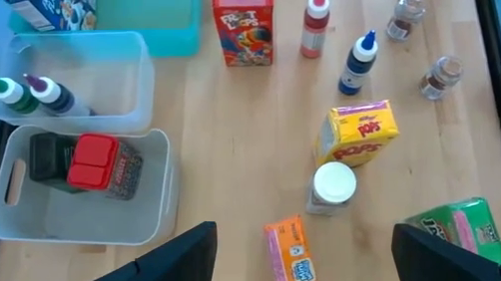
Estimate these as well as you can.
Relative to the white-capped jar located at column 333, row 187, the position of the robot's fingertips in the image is lower.
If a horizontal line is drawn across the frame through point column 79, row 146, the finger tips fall below it.
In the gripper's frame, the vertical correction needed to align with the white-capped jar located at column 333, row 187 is 0.068 metres down.
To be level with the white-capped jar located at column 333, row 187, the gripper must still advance 0.222 metres.
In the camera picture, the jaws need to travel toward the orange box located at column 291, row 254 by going down.
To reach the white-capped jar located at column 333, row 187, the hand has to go right.
